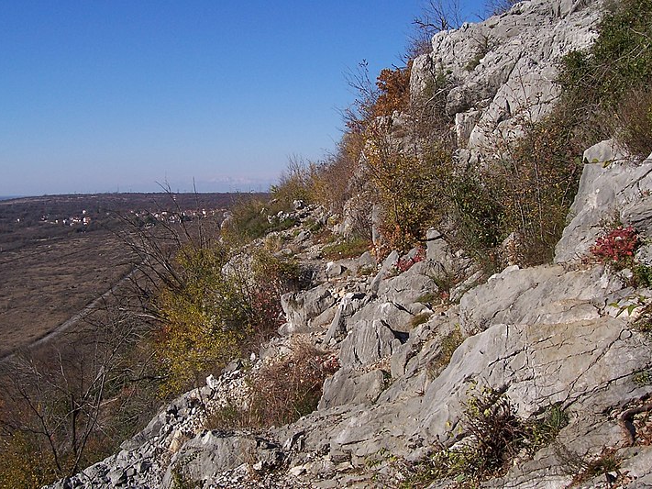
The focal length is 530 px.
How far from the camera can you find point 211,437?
653 cm

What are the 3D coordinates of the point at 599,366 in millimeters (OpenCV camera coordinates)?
(1901, 849, 3745)

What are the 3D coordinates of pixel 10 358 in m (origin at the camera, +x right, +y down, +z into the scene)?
(-16.08, 5.80, 26.93)

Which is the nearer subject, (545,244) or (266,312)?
(545,244)

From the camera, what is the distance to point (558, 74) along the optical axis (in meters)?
8.91

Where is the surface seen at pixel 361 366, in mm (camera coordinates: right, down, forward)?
(465, 1589, 6958)

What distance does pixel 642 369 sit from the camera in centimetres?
358

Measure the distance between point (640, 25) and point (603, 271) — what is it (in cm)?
520

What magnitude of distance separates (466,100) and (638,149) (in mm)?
6593

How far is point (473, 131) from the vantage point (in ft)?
32.5

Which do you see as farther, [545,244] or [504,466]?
[545,244]

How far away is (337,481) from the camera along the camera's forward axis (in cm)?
478

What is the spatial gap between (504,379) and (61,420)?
13.6 m

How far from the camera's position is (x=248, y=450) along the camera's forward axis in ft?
19.8

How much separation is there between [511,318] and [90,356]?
716 inches

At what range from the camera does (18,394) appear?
18513 mm

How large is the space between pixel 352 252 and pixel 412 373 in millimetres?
7067

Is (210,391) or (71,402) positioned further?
(71,402)

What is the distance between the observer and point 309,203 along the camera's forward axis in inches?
810

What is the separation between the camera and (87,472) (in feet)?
27.5

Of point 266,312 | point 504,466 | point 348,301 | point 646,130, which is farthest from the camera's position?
point 266,312

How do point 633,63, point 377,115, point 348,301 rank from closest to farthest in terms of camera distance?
point 633,63 < point 348,301 < point 377,115

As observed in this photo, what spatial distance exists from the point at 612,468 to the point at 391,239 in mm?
7191
